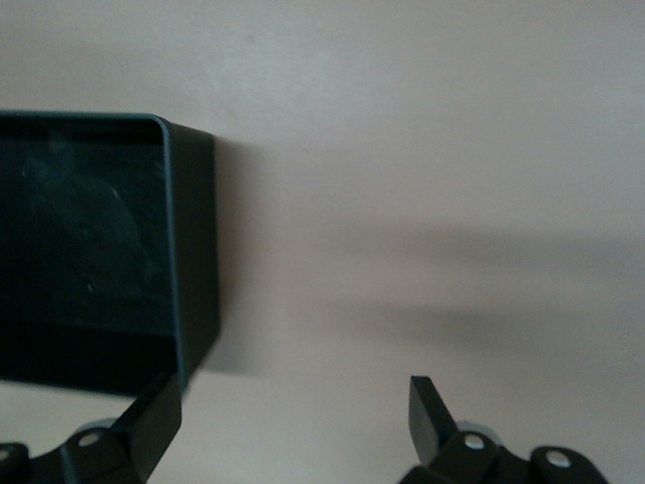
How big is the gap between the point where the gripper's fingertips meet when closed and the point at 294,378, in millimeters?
282

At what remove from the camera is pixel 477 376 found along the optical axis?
0.398 metres

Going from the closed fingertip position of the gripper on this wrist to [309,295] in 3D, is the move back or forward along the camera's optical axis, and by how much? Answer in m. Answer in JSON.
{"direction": "forward", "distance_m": 0.242}

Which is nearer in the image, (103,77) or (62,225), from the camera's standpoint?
(103,77)

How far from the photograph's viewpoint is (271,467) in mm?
462

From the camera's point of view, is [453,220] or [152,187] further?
[152,187]

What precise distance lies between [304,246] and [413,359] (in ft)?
0.534

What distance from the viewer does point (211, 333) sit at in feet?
1.298

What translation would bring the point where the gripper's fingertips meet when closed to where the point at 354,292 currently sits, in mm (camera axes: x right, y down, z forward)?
(40, -10, 234)

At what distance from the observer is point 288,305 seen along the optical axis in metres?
0.412

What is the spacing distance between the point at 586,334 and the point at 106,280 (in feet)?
1.648

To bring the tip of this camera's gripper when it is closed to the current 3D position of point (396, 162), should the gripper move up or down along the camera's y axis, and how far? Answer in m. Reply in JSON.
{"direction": "up", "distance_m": 0.135}

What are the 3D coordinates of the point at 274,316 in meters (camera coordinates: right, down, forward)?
(-0.054, 0.078, 0.418)

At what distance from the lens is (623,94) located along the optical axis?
0.324m

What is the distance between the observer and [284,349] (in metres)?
0.425

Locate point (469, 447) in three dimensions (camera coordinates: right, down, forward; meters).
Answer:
(0.038, 0.054, 0.102)

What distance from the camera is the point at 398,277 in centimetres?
38.8

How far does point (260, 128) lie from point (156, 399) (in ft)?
0.969

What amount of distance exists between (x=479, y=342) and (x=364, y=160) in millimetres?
214

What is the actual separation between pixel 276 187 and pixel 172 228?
11.9 centimetres

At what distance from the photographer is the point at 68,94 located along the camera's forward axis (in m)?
0.397

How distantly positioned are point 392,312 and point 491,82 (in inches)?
9.10

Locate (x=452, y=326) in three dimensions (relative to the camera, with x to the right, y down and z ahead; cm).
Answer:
(12.7, 8.3, 39.0)

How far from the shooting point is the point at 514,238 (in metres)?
0.363

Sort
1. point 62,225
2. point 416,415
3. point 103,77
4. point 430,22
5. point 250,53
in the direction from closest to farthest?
point 416,415, point 430,22, point 250,53, point 103,77, point 62,225

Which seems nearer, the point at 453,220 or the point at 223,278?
the point at 453,220

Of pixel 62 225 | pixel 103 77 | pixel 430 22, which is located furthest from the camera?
pixel 62 225
